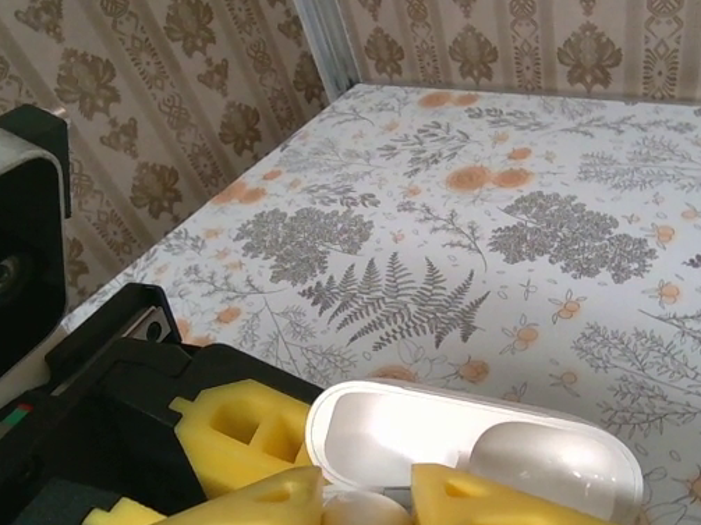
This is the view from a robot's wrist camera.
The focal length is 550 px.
point column 640, row 191 observed depth: 42.7 cm
point column 21, row 209-point column 609, row 224 closer to camera: point column 21, row 209
farther from viewpoint point column 590, row 506 vs point column 147, row 351: point column 147, row 351
point column 36, row 21 → point column 590, row 506 length: 63.0 cm
point column 449, row 318 vs point column 36, row 21 nearer camera: point column 449, row 318
